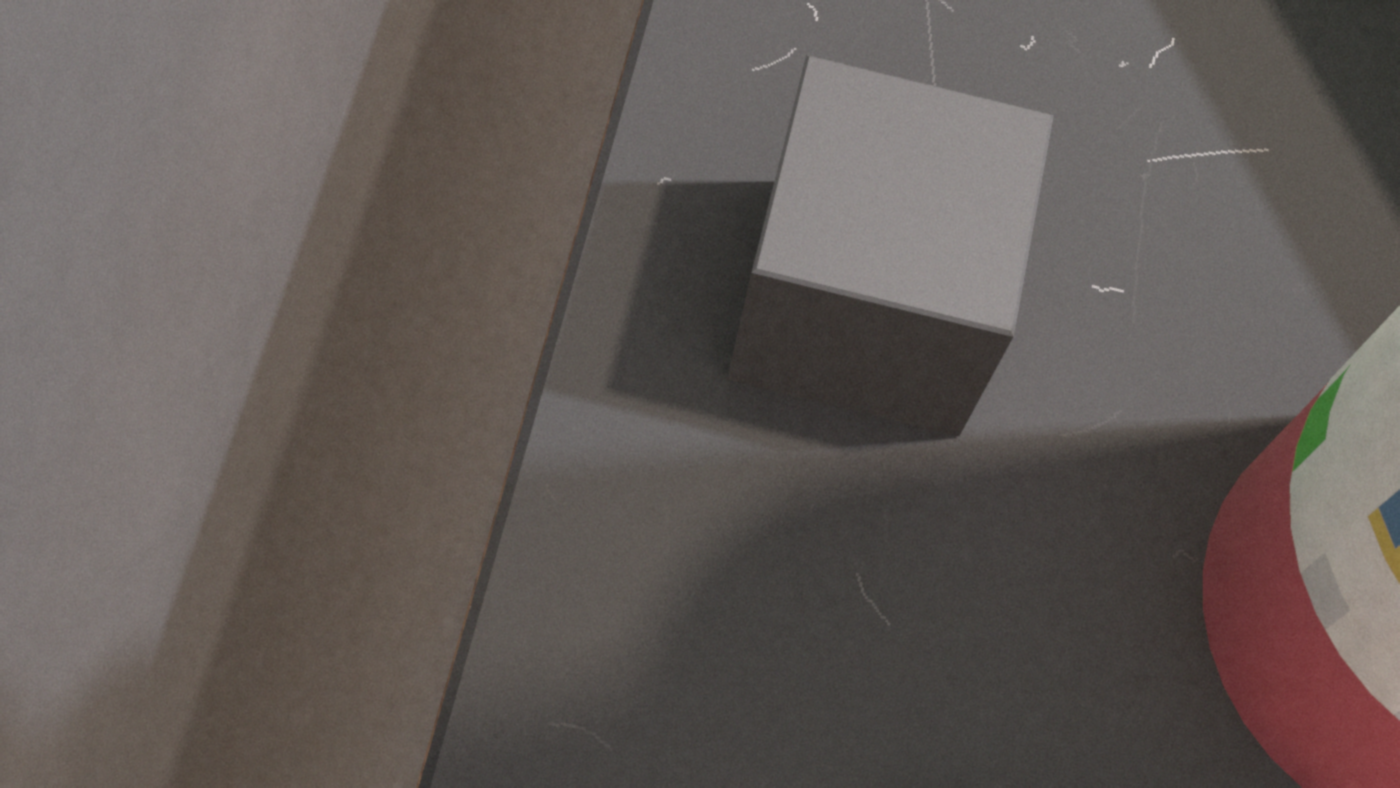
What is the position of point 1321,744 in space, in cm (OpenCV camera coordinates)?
(9.5, 5.3, 28.8)

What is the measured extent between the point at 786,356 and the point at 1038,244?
0.059 meters

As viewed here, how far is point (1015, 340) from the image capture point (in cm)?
33.0

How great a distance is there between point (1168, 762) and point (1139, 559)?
34 mm

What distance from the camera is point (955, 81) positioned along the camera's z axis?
351 millimetres

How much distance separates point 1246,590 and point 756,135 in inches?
4.66

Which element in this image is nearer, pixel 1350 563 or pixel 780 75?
pixel 1350 563

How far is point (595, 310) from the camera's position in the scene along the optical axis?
1.069ft

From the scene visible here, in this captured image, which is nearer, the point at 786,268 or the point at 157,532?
the point at 786,268

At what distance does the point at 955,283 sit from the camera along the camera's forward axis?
11.31 inches

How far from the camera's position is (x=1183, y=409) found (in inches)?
12.89

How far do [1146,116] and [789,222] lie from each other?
3.80 inches

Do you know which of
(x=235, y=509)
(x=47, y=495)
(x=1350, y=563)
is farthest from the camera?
(x=235, y=509)

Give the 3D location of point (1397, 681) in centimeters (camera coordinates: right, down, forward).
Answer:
(9.6, 4.0, 26.0)

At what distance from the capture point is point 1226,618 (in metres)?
0.303

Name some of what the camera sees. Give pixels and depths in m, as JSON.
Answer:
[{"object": "block", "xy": [892, 247], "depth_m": 0.289}]

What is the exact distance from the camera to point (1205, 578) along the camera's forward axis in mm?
314

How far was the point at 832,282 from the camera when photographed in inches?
11.25
